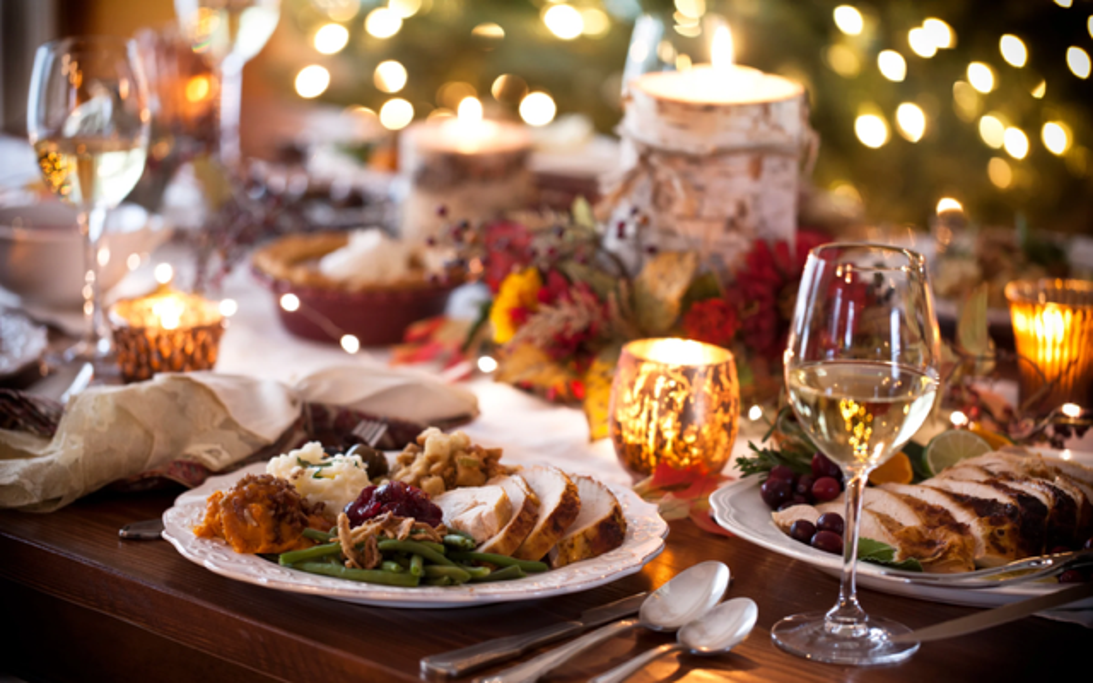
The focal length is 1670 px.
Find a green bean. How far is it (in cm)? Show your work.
Position in the image: (359, 574)
Endpoints: (292, 566), (419, 583)
Apparent size = sqrt((419 - 292)^2 + (583 - 566)^2) = 128 px
Physical size ≈ 6.4 cm
Depth = focal length * physical size / apparent size = 1670 * 6.4 / 128 = 83.5 cm
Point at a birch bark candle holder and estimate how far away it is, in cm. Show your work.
Position in the image: (713, 156)
Endpoints: (665, 246), (757, 70)
Apparent size = sqrt((757 - 665)^2 + (246 - 70)^2) = 199 px
Physical size ≈ 14.6 cm
Depth = focal length * physical size / apparent size = 1670 * 14.6 / 199 = 122.5 cm
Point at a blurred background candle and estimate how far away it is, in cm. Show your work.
Position in the image: (461, 169)
Endpoints: (402, 207), (526, 132)
Apparent size = sqrt((526 - 402)^2 + (207 - 132)^2) = 145 px
Physical size ≈ 13.0 cm
Depth = focal length * physical size / apparent size = 1670 * 13.0 / 145 = 149.7 cm
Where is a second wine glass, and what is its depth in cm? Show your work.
Position in the image: (859, 408)
Endpoints: (842, 661), (870, 245)
Apparent size = sqrt((870 - 842)^2 + (661 - 245)^2) = 417 px
Physical size ≈ 20.5 cm
Depth = focal length * physical size / apparent size = 1670 * 20.5 / 417 = 82.1 cm
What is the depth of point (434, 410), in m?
1.115
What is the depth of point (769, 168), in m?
1.222
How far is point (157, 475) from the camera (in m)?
0.990
